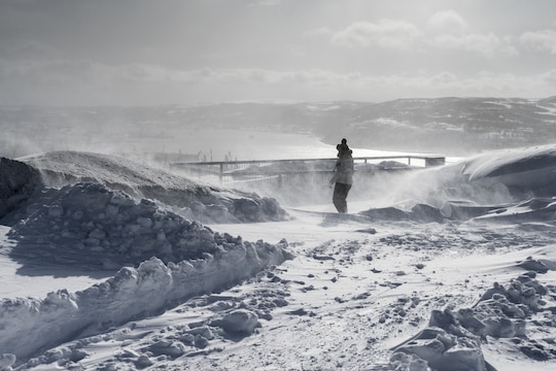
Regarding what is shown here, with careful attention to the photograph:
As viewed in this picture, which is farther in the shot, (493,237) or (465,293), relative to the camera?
(493,237)

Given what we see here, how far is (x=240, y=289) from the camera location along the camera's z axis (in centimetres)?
528

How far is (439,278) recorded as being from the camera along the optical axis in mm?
5773

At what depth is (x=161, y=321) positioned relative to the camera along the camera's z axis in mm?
4308

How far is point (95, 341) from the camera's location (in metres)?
3.84

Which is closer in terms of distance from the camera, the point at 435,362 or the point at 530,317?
the point at 435,362

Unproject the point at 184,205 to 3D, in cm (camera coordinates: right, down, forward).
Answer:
(-186, 40, 1004)

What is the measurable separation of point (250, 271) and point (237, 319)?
5.62 ft

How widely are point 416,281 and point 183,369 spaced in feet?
10.3

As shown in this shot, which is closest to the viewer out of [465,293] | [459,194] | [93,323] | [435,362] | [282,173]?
[435,362]

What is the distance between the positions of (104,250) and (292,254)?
96.2 inches

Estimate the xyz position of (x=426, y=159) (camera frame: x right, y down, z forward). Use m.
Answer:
(6.18, -1.09, 20.80)

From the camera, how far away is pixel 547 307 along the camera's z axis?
4401 mm

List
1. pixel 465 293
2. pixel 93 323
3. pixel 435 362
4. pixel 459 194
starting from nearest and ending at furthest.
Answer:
pixel 435 362 → pixel 93 323 → pixel 465 293 → pixel 459 194

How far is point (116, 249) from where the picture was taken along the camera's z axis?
5.91 meters

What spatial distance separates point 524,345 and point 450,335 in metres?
0.65

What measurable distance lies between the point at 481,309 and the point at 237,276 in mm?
2624

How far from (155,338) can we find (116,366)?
1.76 ft

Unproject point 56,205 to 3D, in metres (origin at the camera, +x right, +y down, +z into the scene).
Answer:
(-2.81, 0.25, 6.36)

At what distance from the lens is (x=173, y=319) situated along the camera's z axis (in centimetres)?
435

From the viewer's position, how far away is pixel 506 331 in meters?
3.85

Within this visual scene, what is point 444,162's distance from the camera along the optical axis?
2094 centimetres

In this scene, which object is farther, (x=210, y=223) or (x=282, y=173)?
(x=282, y=173)
